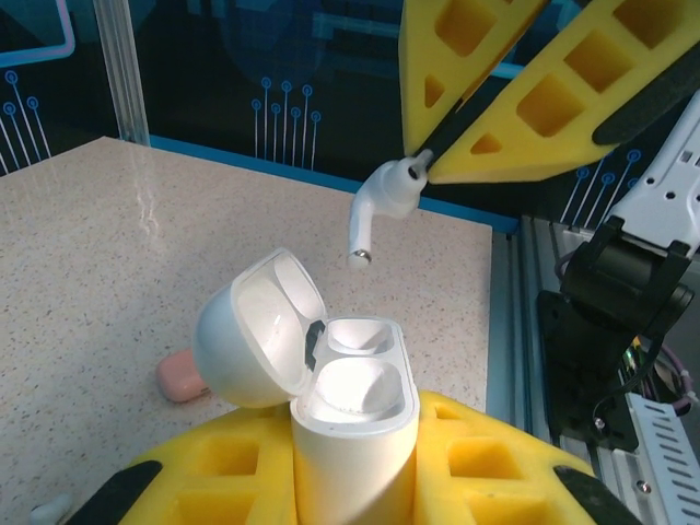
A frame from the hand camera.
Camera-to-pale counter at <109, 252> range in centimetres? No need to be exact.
49

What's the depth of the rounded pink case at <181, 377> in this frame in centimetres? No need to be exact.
34

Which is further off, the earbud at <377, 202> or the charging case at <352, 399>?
earbud

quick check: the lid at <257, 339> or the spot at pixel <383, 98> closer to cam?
lid at <257, 339>

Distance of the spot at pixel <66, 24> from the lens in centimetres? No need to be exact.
65

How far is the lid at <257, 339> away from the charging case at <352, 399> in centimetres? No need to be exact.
2

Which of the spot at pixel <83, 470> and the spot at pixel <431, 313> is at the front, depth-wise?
spot at pixel <83, 470>

